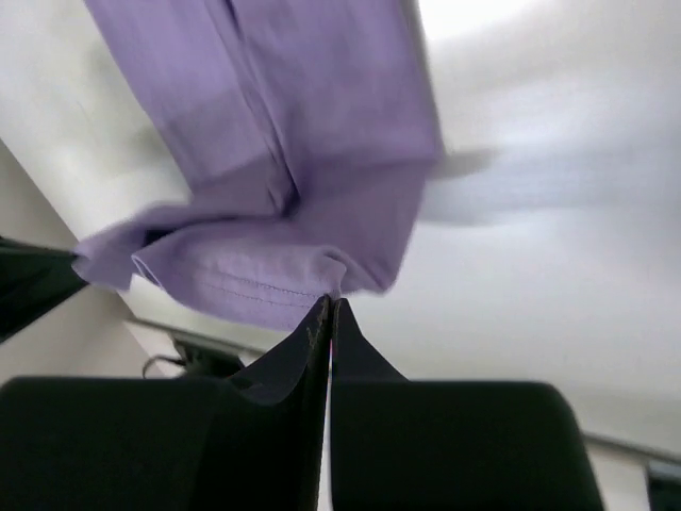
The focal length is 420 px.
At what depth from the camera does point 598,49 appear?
14.2cm

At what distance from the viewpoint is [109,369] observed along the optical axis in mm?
764

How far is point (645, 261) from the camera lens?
0.571ft

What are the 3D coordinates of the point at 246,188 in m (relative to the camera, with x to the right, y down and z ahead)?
(-0.067, -0.041, 0.271)

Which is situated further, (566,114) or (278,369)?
(566,114)

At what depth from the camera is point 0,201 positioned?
0.64m

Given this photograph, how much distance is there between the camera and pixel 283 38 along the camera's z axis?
8.30 inches

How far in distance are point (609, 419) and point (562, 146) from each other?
0.547 ft

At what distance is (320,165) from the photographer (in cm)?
24.3

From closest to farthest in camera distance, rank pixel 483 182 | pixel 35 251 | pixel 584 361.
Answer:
pixel 483 182 < pixel 584 361 < pixel 35 251

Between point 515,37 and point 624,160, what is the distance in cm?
6.2

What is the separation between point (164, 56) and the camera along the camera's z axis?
27.8 cm

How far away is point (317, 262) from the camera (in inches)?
6.73

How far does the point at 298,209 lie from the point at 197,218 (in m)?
0.06

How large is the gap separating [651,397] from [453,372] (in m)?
0.12

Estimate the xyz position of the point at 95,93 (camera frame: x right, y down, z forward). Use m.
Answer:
(-0.224, -0.140, 0.363)

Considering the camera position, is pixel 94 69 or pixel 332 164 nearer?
pixel 332 164

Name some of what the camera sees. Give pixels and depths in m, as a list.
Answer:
- stitched hem (255, 282): 0.187 m
